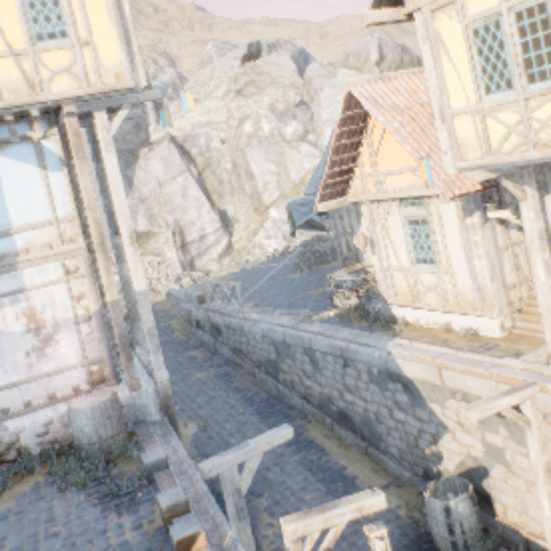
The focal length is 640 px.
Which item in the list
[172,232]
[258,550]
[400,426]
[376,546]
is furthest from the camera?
[172,232]

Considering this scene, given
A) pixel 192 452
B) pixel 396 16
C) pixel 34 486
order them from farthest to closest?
1. pixel 192 452
2. pixel 34 486
3. pixel 396 16

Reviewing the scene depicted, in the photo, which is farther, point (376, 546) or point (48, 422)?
point (48, 422)

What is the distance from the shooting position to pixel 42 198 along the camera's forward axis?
1297 centimetres

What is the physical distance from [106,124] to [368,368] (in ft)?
27.4

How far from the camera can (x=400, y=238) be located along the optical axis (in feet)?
54.0

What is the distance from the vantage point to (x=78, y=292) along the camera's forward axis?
13.4 meters

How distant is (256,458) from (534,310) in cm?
712

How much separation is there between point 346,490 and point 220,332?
8993 millimetres

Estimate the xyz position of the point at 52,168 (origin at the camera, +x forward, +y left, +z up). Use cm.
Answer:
(1297, 459, 225)

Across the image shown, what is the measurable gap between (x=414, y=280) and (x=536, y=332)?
3.36 m

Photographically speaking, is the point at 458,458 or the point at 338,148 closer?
the point at 458,458

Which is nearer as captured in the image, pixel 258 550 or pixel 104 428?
pixel 104 428

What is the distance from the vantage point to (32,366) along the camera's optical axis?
13.3m

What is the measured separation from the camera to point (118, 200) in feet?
43.7

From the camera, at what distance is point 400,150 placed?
15200mm

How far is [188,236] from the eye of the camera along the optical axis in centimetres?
4887

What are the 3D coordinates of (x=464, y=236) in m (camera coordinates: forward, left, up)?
(14.49, -4.28, 0.95)

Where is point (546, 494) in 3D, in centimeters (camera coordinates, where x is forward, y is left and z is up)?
(1170, -471, -372)

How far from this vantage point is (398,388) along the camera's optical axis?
49.4 ft

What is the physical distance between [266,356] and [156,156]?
33.3 metres

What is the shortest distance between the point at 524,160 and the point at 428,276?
610 cm

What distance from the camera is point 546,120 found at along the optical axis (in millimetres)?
9660
